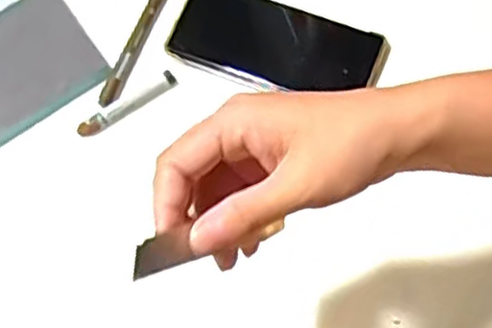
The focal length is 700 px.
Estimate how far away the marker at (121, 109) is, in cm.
54.4
